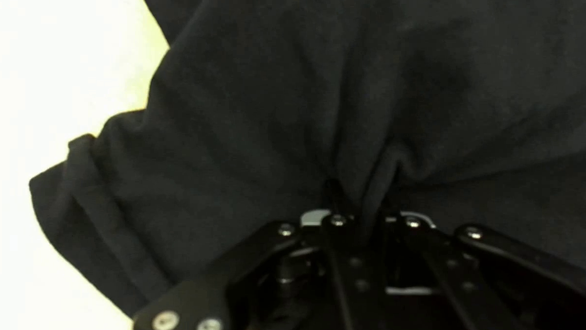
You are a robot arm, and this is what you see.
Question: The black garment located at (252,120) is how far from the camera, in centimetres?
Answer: 16.0 cm

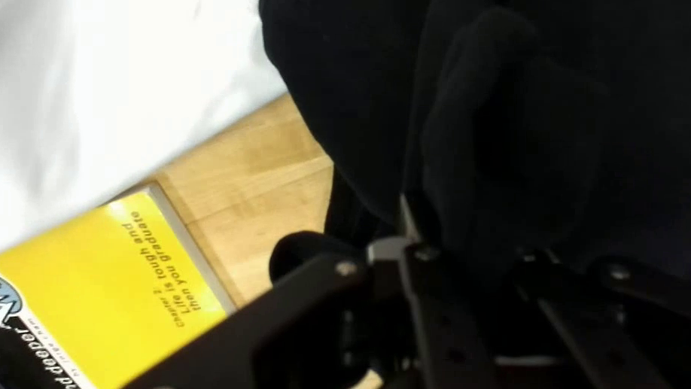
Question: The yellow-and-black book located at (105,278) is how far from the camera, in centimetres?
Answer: 35.8 cm

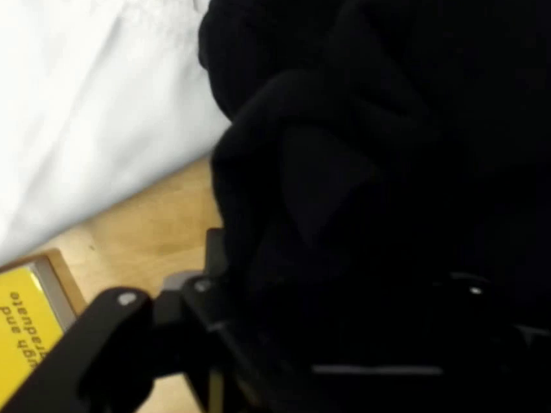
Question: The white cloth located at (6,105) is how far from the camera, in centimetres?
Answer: 18.9 cm

